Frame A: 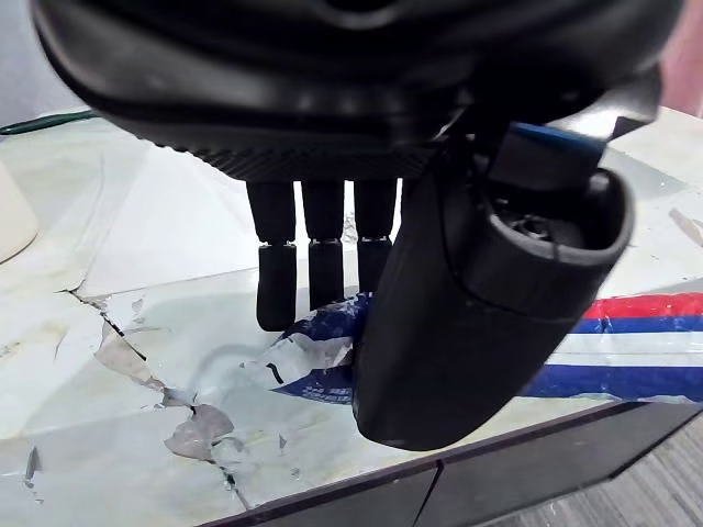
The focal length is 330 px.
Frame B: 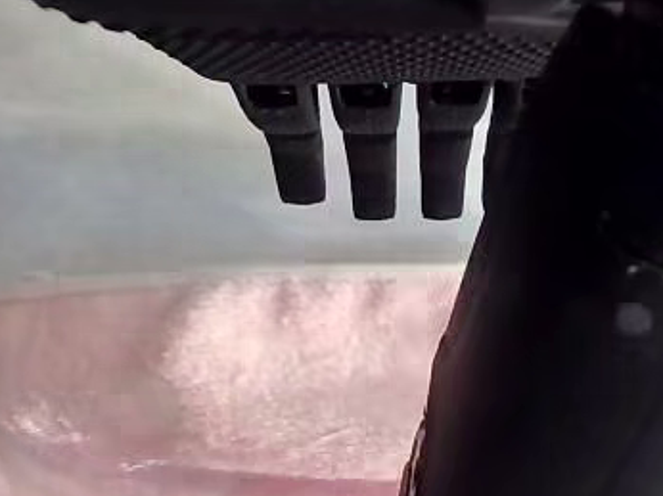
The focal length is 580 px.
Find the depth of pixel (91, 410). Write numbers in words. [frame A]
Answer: one hundred forty-eight millimetres
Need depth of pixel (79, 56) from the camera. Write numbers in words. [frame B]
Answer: three hundred thirty-nine millimetres
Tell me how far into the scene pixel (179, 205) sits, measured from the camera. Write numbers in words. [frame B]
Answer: three hundred twenty-five millimetres
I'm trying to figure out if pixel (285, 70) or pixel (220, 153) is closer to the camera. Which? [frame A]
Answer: pixel (285, 70)
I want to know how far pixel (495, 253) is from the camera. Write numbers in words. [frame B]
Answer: fifty-nine millimetres
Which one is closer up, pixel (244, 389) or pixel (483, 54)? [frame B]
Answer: pixel (483, 54)
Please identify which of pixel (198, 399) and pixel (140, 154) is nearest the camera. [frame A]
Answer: pixel (198, 399)
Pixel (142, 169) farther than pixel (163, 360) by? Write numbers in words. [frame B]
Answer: sixty-nine millimetres
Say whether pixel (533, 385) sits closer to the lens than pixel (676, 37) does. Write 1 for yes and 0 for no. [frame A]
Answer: 1
